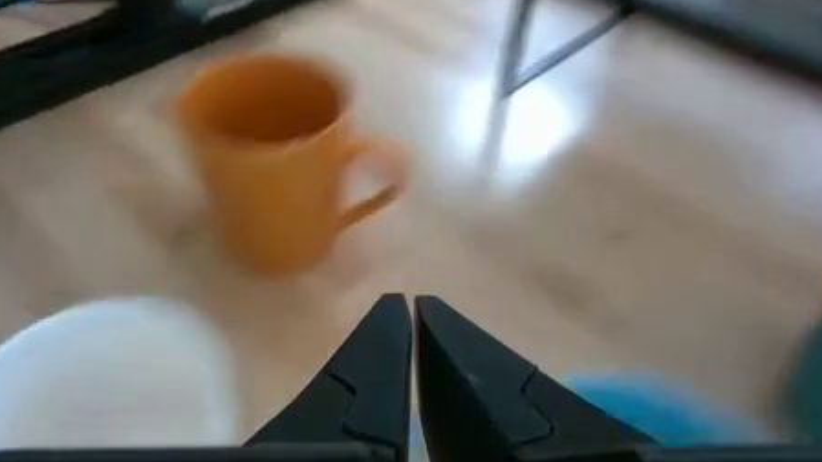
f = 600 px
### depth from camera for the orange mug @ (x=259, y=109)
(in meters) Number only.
0.327

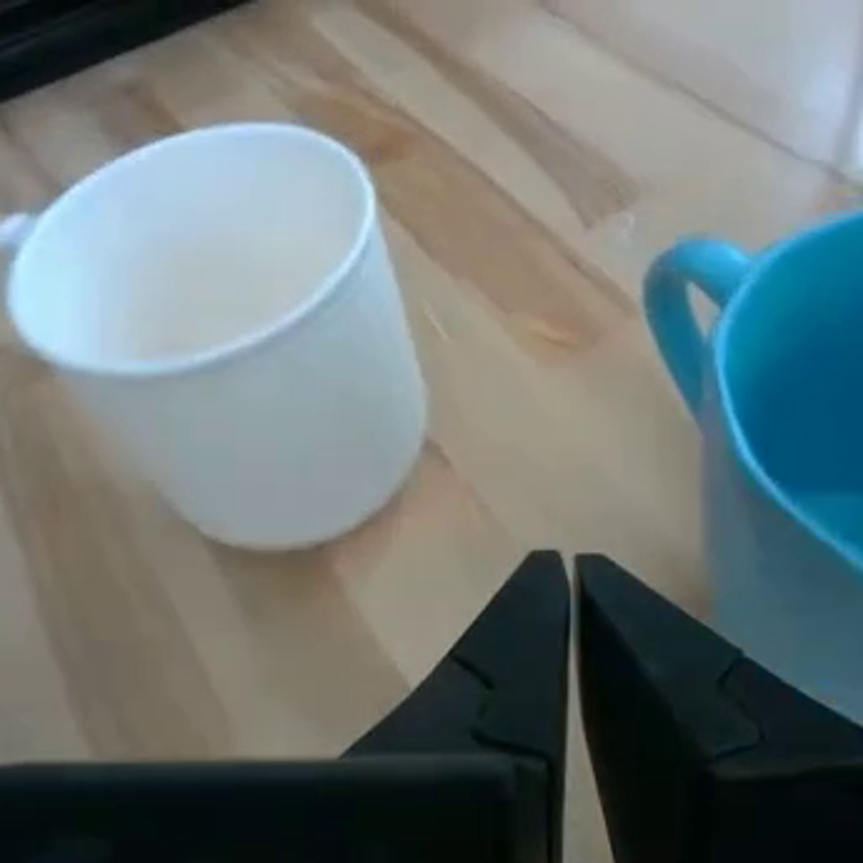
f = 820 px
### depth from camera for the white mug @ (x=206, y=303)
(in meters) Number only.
0.236

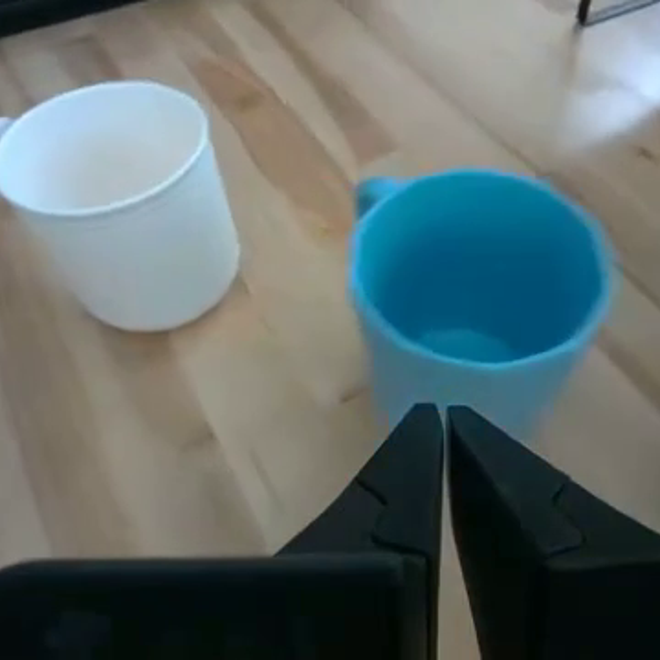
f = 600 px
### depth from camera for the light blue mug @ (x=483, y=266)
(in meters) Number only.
0.252

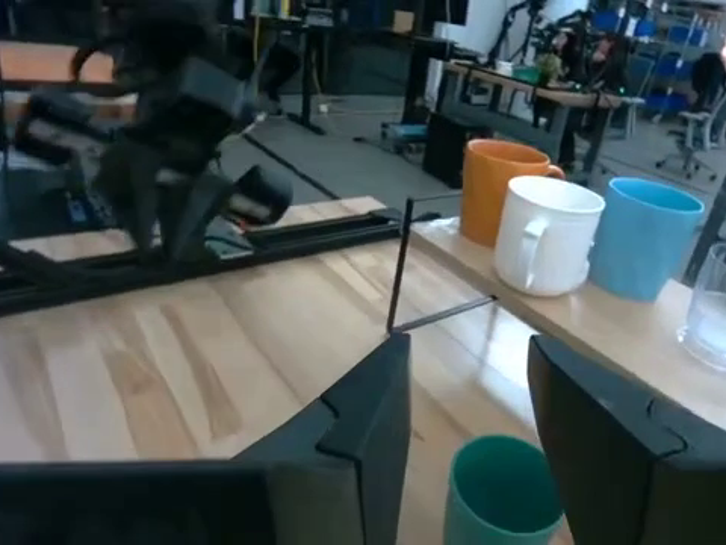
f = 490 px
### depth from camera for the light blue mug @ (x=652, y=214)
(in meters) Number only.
0.429

